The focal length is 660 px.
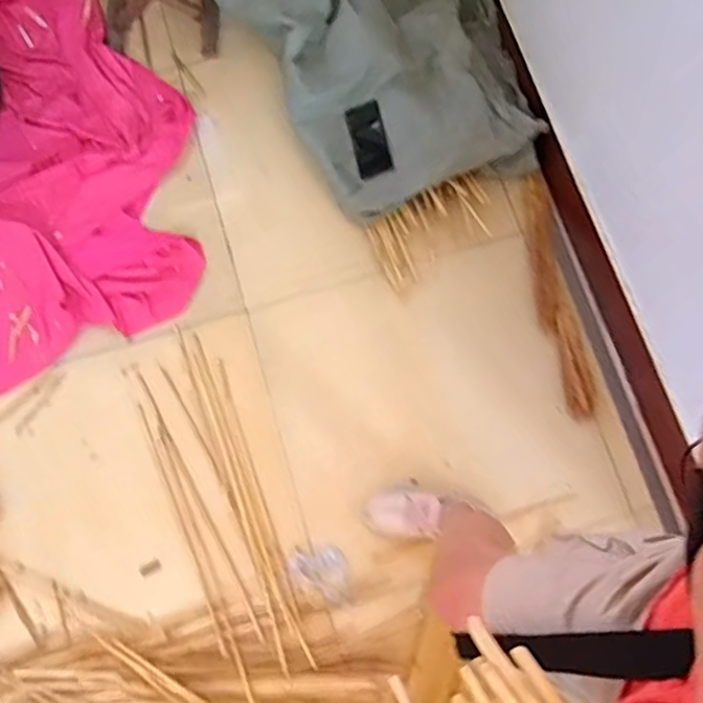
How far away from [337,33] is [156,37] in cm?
42.4

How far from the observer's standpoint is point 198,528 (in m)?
1.23

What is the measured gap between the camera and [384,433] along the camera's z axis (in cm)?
130.3

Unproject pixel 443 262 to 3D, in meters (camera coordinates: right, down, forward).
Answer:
(0.184, -0.180, 1.324)

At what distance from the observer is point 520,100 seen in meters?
1.31

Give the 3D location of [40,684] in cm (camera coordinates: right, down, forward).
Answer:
(-55.7, 59.6, 118.0)

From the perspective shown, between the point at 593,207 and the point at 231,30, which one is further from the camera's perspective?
the point at 231,30

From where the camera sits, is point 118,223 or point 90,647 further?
point 118,223

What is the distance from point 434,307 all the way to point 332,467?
1.232 feet

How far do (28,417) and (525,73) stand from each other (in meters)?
1.19

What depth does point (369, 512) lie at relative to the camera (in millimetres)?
1235

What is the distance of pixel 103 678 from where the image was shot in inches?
46.24

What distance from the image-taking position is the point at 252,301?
4.344ft

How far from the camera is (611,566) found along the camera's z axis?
56.9 cm

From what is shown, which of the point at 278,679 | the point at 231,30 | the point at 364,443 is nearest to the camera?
the point at 278,679

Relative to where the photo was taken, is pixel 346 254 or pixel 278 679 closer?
pixel 278 679

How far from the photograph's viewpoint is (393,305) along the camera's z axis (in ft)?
4.33

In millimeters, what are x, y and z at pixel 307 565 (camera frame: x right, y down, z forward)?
(-82, 394, 1216)

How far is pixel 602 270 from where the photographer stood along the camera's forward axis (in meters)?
1.25

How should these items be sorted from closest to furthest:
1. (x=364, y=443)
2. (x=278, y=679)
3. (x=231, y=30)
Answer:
(x=278, y=679)
(x=364, y=443)
(x=231, y=30)

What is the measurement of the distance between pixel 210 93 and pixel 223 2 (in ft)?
0.63

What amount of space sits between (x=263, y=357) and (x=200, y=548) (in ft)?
1.25

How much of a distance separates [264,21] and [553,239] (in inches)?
29.85
